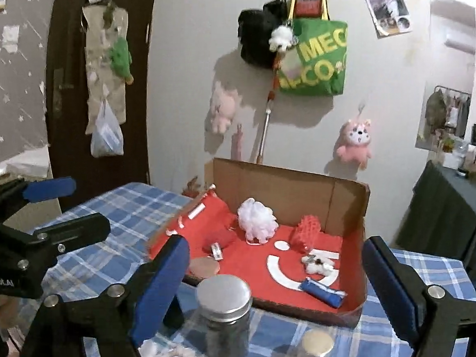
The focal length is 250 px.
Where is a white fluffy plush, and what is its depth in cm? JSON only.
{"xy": [256, 220], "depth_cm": 49.7}
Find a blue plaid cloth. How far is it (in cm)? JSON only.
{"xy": [116, 257], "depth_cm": 39.9}
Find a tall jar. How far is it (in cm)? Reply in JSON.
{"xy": [222, 296], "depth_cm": 22.7}
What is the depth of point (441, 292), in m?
0.068
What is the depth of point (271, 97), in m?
1.343
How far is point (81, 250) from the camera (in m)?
0.391
